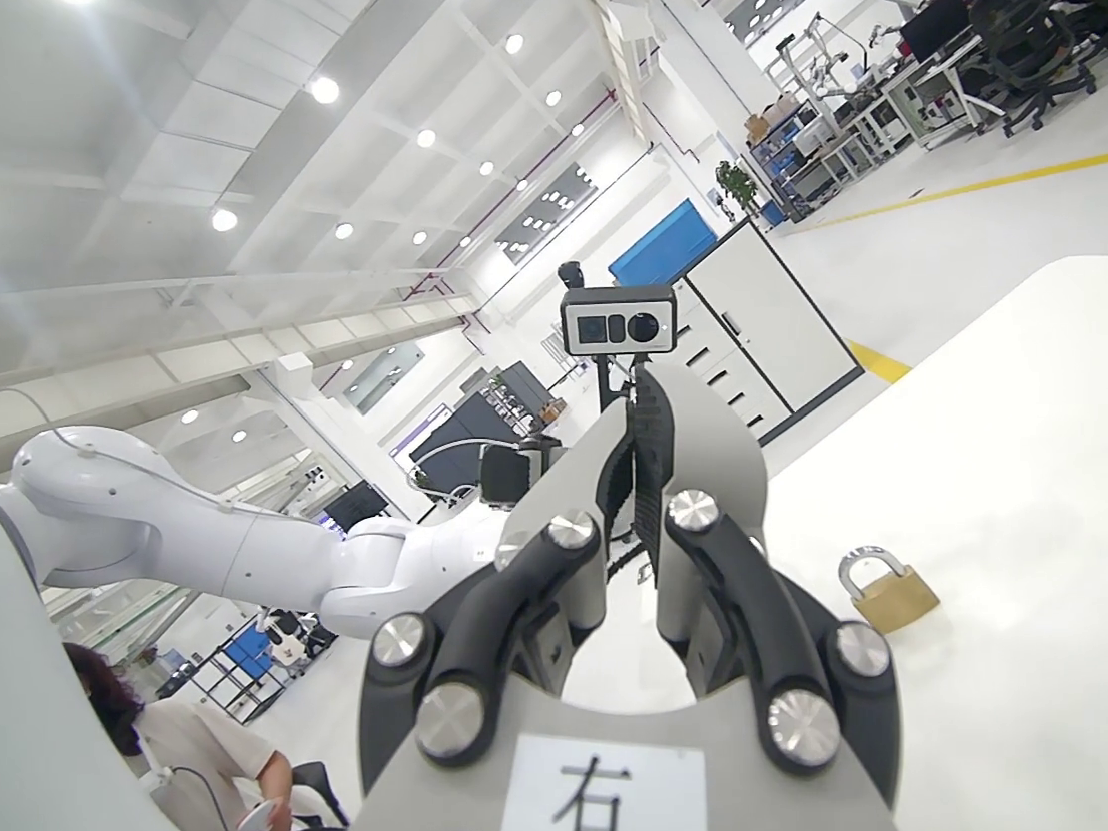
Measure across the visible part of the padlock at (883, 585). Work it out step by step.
Real size: about 4.4 cm
Edges: (855, 609), (909, 565)
Size in pixels = sqrt((909 - 855)^2 + (609 - 565)^2) = 70 px
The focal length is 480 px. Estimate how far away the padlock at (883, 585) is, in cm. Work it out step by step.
Distance = focal length * real size / size in pixels = 480 * 4.4 / 70 = 30.2 cm
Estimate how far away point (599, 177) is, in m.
6.455
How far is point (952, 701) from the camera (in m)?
0.246
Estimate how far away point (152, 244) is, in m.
3.319
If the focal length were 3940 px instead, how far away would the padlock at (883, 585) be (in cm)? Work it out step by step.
Distance = focal length * real size / size in pixels = 3940 * 4.4 / 70 = 247.7 cm
